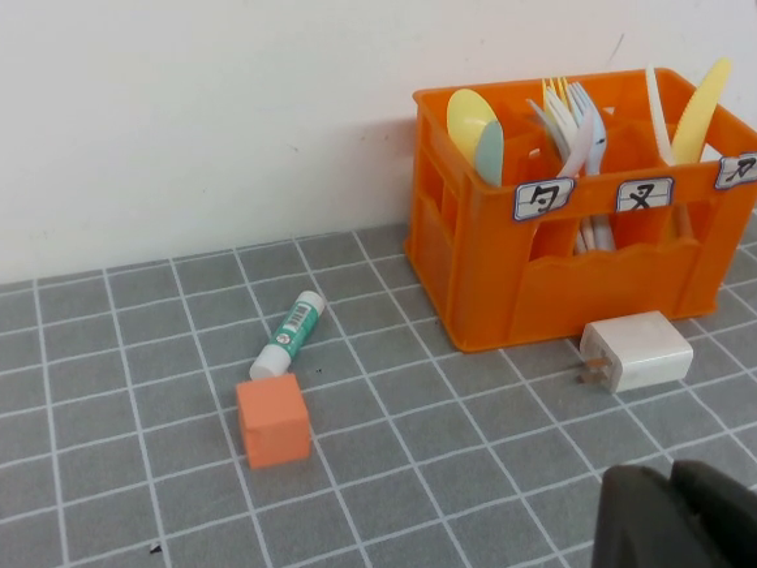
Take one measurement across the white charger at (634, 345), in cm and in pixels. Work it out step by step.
True size ~ 5.2 cm
Edges: (628, 315), (644, 387)
Apparent size = sqrt((644 - 628)**2 + (387 - 315)**2) = 74 px
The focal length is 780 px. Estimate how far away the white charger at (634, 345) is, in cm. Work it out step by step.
Depth = focal length * true size / apparent size = 780 * 5.2 / 74 = 54.8 cm
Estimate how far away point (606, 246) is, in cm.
52.0
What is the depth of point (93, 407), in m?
0.501
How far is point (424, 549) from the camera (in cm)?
42.8
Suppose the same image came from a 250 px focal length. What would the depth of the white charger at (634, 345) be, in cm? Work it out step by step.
Depth = focal length * true size / apparent size = 250 * 5.2 / 74 = 17.6 cm
